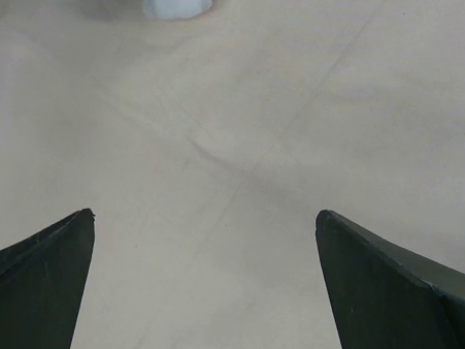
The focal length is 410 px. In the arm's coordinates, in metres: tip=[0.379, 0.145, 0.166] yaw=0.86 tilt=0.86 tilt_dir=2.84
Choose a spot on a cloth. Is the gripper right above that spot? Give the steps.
Cloth: pixel (350, 80)
Spot straight below the gripper: (296, 176)
Gap right in the picture ≈ 0.035 m
Gap up in the picture ≈ 0.064 m
Picture right, in the arm's axes = (cos(yaw), sin(yaw)) = (cos(0.86), sin(0.86)) = (0.652, 0.758)
Picture up, in the arm's axes = (-sin(yaw), cos(yaw)) = (-0.758, 0.652)
Move = gap right · picture right + gap up · picture up = 0.035 · (0.652, 0.758) + 0.064 · (-0.758, 0.652) = (-0.026, 0.068) m
Goal = tip + move = (0.379, 0.145) + (-0.026, 0.068) = (0.353, 0.213) m
Length of the move = √((-0.026)² + 0.068²) = 0.073 m
Lined up (within 0.02 m)? 0.073 ≥ 0.02, so no
